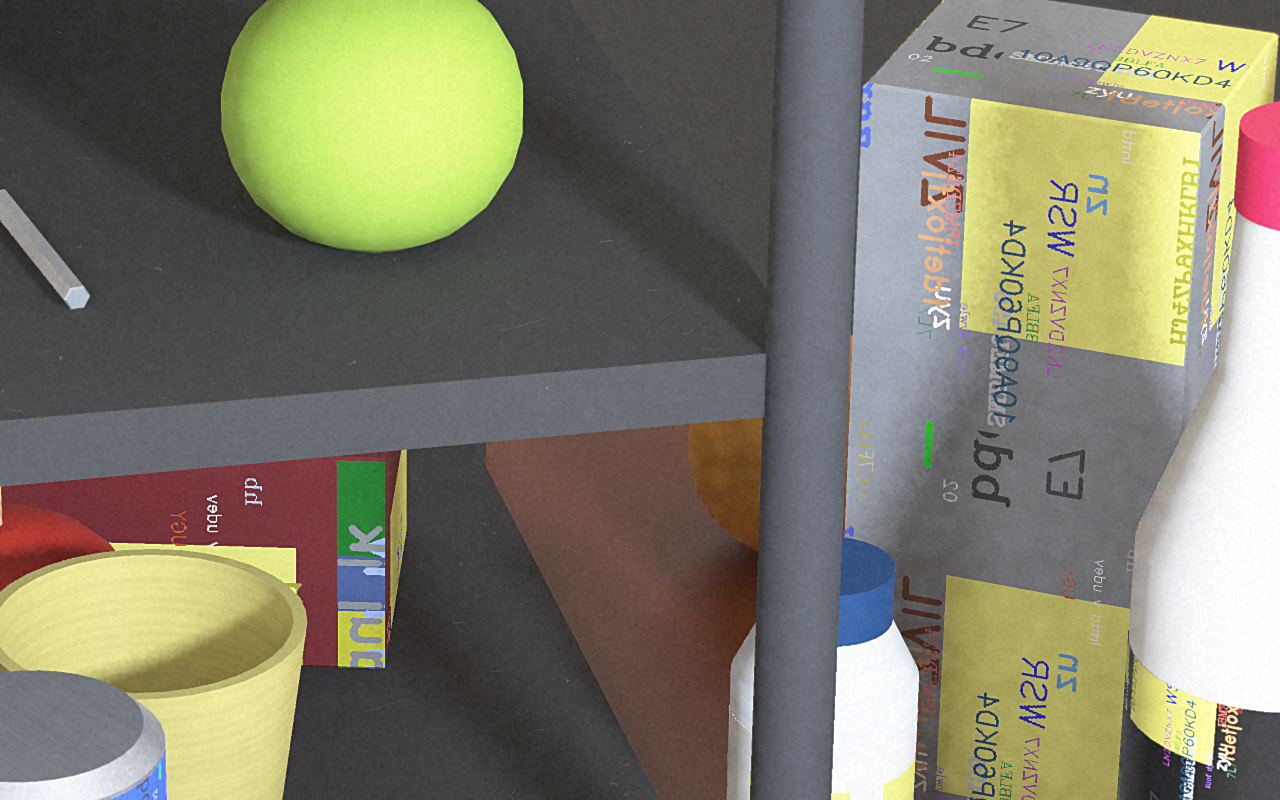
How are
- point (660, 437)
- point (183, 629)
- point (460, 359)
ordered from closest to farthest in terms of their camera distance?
point (460, 359) → point (183, 629) → point (660, 437)

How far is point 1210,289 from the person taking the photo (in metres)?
1.150

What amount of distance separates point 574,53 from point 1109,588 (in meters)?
0.176

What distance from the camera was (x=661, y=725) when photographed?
125.2 cm

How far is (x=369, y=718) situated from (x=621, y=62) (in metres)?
2.999

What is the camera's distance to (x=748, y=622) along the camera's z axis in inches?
51.32

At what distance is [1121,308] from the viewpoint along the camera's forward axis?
1.139 m

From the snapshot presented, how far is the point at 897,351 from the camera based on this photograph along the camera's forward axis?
116.3 cm

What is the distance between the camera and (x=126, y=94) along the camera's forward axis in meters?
1.147

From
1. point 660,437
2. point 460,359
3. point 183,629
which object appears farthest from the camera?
point 660,437

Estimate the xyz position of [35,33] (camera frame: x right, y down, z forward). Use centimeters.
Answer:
(-14.2, -8.6, 118.1)

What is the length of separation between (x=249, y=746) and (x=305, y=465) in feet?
0.499

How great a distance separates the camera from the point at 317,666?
1.246 meters

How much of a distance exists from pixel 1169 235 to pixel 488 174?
16.9cm

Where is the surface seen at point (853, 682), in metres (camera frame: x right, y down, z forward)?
(0.048, 0.064, 1.132)

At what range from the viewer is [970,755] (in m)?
1.199

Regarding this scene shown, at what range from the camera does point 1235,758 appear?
40.53 inches

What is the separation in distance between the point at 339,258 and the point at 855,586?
0.487ft

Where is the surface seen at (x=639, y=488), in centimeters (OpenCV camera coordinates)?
(0.0, 2.4, 137.4)

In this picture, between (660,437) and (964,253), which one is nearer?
(964,253)

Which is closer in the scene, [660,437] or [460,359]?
[460,359]

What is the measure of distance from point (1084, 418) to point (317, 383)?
22.2cm
